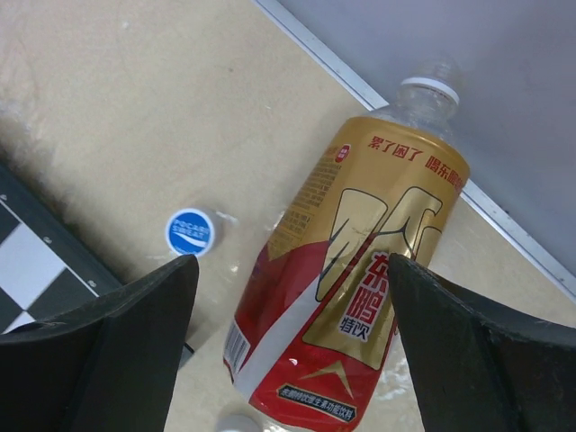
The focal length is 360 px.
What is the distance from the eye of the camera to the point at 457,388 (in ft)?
0.28

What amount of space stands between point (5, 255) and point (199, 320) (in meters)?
0.12

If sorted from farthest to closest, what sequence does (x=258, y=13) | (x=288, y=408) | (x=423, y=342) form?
(x=258, y=13)
(x=288, y=408)
(x=423, y=342)

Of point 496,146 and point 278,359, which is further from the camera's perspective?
point 496,146

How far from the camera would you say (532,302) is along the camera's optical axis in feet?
0.68

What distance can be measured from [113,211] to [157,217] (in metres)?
0.03

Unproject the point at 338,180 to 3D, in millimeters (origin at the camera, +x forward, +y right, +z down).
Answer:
(152, 19, -17)

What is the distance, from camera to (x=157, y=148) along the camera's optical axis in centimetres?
21.4

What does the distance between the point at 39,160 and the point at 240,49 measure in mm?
142

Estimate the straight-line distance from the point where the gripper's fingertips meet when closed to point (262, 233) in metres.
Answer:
0.07

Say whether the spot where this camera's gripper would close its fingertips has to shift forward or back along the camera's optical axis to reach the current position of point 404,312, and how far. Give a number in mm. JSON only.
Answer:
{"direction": "back", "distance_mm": 22}

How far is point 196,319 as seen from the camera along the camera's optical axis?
215 mm

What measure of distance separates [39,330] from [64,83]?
0.657ft

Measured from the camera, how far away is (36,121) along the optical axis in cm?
21.7

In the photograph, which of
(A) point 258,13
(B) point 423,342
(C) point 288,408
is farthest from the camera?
(A) point 258,13

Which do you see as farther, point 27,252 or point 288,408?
point 27,252

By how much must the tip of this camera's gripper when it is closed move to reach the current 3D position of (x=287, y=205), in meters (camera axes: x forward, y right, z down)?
(0.062, -0.003, -0.027)

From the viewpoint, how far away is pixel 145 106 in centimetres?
21.4

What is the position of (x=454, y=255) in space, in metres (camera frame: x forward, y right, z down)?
(0.208, 0.094, 0.020)

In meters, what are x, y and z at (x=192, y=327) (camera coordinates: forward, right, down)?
(0.215, -0.063, 0.064)

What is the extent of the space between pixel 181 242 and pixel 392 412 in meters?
0.16

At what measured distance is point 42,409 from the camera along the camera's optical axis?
0.206 feet

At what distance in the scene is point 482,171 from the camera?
20.0cm

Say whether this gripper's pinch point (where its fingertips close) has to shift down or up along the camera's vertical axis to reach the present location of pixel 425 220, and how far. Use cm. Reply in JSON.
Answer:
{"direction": "up", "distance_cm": 1.8}

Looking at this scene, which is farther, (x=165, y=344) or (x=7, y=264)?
(x=7, y=264)

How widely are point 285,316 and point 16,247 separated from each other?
165 millimetres

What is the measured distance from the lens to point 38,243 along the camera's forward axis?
197 mm
